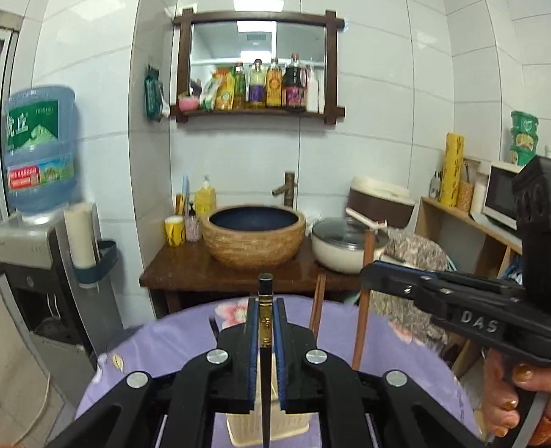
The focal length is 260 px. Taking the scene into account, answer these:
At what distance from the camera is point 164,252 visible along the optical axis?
96.9 centimetres

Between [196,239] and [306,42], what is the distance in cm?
103.4

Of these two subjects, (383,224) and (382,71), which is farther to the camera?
(382,71)

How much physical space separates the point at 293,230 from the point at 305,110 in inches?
20.37

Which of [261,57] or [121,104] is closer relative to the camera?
[121,104]

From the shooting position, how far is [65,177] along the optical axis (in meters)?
0.588

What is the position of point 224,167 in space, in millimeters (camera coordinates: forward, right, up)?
(1139, -226, 257)

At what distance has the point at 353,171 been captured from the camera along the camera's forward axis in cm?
118.8

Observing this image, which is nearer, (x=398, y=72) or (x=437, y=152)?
(x=398, y=72)

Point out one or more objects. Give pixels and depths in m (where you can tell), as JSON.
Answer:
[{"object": "purple tablecloth", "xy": [400, 363], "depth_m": 0.456}, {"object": "cream utensil basket", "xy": [256, 428], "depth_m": 0.285}, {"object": "microwave", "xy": [502, 194]}, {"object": "woven basin", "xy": [254, 235], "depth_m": 0.793}, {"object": "white pot", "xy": [342, 250], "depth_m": 0.799}, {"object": "water dispenser", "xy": [39, 235]}]

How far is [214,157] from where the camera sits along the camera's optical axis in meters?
1.121

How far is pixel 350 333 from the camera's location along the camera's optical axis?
0.564 metres

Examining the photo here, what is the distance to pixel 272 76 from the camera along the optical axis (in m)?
0.952

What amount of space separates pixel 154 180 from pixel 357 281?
2.735 ft

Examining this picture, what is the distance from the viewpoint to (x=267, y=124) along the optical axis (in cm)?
109.4

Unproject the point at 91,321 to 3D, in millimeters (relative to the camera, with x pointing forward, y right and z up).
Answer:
(676, -623, -323)

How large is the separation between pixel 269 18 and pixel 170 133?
69.7 cm

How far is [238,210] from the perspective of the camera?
109.5cm
